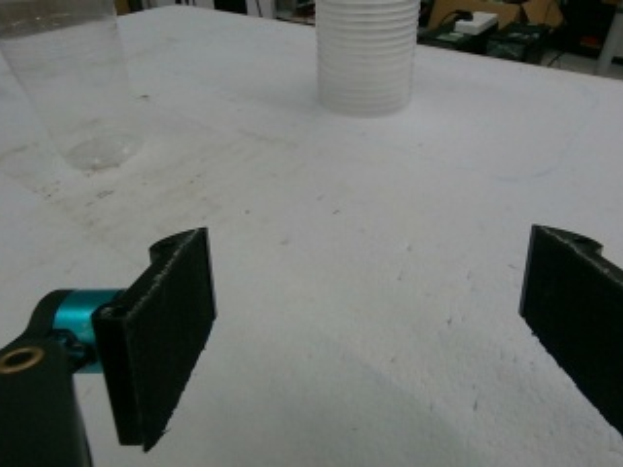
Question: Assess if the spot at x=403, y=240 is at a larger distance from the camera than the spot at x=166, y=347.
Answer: yes

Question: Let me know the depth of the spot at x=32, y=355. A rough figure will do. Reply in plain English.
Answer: Looks like 6 cm.

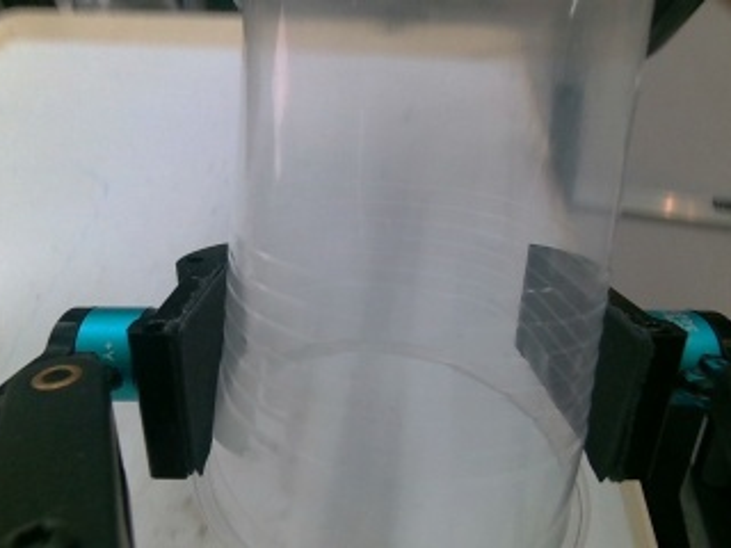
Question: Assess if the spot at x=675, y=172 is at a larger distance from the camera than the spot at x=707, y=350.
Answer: yes

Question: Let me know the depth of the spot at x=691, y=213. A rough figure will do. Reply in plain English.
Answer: Looks like 114 cm.

